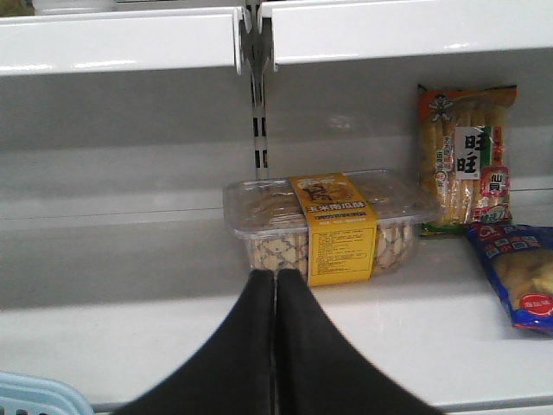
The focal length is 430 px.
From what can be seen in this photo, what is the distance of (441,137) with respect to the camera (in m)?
0.564

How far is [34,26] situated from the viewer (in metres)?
0.234

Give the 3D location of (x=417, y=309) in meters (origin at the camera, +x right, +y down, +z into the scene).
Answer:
(0.145, 0.119, 0.439)

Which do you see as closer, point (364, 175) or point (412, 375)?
point (412, 375)

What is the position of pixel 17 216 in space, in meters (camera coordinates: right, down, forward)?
(-0.396, 0.034, 0.658)

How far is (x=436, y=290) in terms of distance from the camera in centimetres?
46.8

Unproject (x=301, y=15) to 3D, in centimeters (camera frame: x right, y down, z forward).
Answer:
(1.3, -9.1, 21.7)

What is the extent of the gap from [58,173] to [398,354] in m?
0.529

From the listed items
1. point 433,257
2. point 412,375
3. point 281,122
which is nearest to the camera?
point 412,375

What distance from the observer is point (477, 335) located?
40.2 centimetres

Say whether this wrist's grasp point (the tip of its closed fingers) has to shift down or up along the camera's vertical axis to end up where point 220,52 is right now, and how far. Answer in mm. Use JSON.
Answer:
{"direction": "up", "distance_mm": 108}

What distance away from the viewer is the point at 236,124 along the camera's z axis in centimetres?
61.2

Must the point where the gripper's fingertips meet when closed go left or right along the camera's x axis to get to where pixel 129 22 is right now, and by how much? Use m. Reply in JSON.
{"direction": "left", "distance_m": 0.080}

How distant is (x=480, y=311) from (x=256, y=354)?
1.391 ft

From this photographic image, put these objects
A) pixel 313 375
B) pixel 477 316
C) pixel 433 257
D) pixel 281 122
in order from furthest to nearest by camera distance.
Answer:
pixel 281 122 > pixel 433 257 > pixel 477 316 > pixel 313 375

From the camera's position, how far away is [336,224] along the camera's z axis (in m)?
0.437

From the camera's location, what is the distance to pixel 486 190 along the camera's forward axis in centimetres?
56.5

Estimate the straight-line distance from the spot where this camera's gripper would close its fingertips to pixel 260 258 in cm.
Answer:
34.8

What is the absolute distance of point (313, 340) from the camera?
80 mm

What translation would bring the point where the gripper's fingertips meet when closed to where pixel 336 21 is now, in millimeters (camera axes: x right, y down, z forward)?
(31, -118, 97)

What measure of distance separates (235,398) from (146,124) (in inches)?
23.29

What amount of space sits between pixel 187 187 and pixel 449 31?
489 millimetres

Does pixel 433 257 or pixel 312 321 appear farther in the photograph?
pixel 433 257

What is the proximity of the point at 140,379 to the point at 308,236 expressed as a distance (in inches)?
8.02

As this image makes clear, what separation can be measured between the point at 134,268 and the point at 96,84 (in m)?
0.257

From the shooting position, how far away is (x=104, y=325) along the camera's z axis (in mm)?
446

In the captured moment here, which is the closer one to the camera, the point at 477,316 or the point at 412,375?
the point at 412,375
